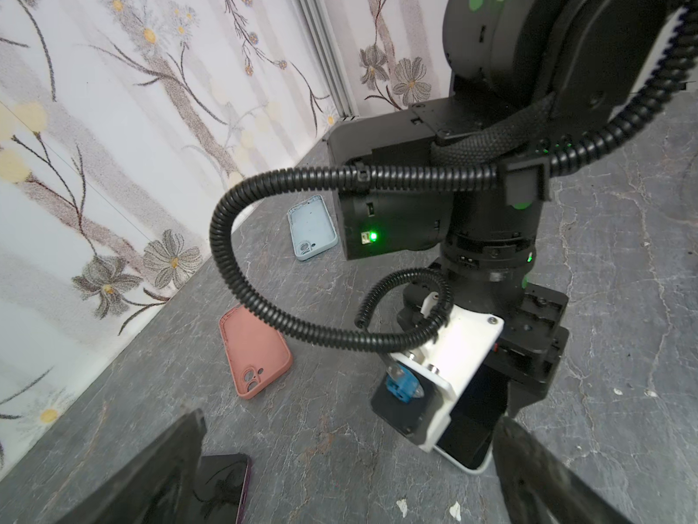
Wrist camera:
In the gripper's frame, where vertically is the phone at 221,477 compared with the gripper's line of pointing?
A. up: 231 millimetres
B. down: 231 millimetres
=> B
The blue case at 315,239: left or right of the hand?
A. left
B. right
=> A
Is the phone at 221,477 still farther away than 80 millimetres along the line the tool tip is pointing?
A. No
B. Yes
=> B
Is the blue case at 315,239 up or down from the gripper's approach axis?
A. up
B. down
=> B
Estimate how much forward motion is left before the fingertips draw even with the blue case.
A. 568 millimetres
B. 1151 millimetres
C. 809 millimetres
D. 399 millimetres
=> D
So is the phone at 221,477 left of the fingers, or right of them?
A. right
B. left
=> B
